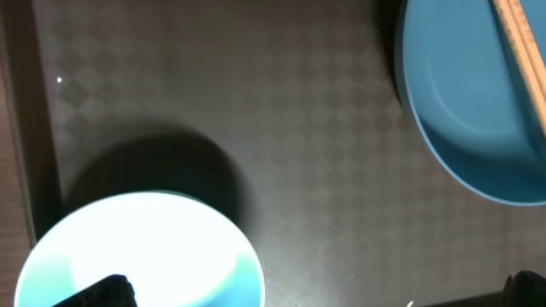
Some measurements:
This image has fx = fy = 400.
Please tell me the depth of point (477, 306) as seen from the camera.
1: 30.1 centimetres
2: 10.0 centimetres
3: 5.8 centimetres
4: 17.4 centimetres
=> 1
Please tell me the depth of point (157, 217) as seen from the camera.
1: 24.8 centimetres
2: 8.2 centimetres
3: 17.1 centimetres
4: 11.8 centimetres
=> 1
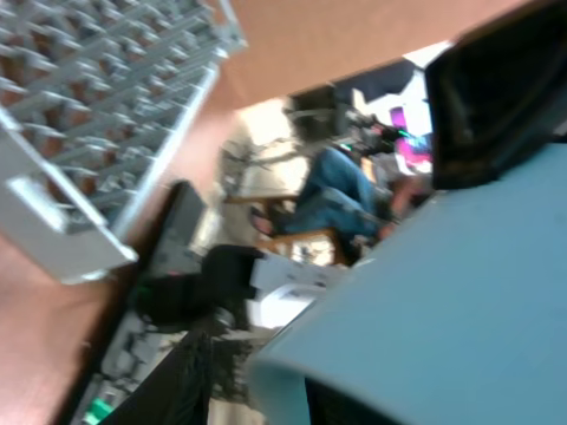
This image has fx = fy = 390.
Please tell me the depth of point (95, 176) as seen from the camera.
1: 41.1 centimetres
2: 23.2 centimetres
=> 1
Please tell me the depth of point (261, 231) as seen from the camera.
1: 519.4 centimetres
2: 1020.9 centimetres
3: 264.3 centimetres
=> 3
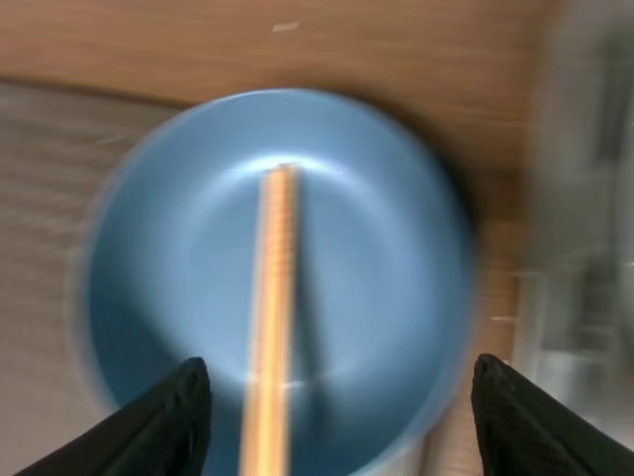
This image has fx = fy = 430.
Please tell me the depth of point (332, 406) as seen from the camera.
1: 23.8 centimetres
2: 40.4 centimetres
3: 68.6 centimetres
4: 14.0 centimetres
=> 1
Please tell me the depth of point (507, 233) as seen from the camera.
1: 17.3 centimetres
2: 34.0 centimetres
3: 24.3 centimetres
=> 3
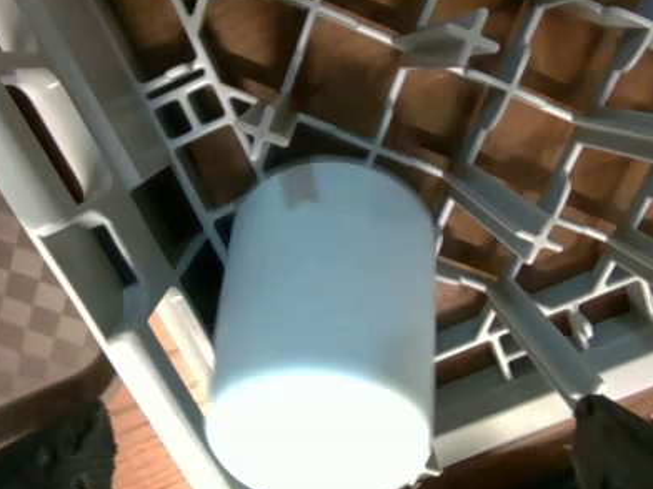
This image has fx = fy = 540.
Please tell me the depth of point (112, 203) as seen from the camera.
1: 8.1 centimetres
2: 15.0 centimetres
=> 2
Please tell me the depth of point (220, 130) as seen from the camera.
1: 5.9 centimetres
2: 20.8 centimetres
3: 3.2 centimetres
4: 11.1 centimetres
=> 2
